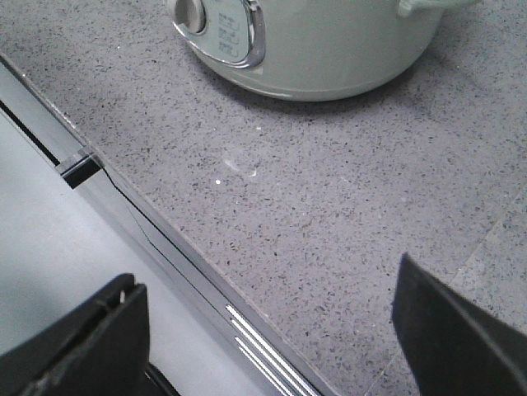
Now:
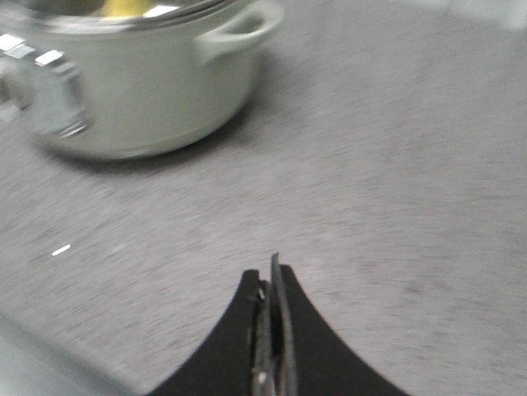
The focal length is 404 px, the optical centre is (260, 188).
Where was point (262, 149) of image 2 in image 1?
[432, 115]
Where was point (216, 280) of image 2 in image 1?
[365, 254]
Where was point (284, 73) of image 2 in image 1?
[470, 22]
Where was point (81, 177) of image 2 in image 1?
[238, 108]
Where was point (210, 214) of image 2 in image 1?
[366, 179]
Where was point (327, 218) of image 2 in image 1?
[497, 215]
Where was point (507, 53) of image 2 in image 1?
out of view
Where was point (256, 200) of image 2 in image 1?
[418, 176]
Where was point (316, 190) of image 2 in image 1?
[489, 179]
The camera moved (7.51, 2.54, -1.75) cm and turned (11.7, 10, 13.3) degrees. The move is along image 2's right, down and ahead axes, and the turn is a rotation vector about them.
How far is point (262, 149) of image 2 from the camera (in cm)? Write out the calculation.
Match in image 1: (432, 115)
Lens distortion: small
Corrected for the turn = (432, 115) rotated by (-11.7, -10, -13.3) degrees = (341, 172)
Parallax in x = 341 - 262 = 79 px
Pixels from centre = 341 - 260 = 81 px
Depth = (focal length * move right - pixels from centre * move ahead) / parallax = (404 * 7.51 - 81 * (-1.75)) / 79 = (3034.04 - (-141.75)) / 79 = 3175.79 / 79 = 40.2 cm
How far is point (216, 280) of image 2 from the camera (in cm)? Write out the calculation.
Match in image 1: (365, 254)
Lens distortion: small
Corrected for the turn = (365, 254) rotated by (-11.7, -10, -13.3) degrees = (318, 320)
Parallax in x = 318 - 216 = 102 px
Pixels from centre = 318 - 260 = 58 px
Depth = (focal length * move right - pixels from centre * move ahead) / parallax = (404 * 7.51 - 58 * (-1.75)) / 102 = (3034.04 - (-101.5)) / 102 = 3135.54 / 102 = 30.7 cm
